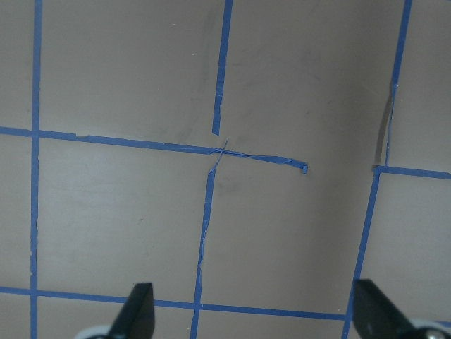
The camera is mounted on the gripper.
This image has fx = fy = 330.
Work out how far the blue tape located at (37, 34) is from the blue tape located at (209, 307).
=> Roughly 451 mm
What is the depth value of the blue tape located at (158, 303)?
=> Roughly 497 mm
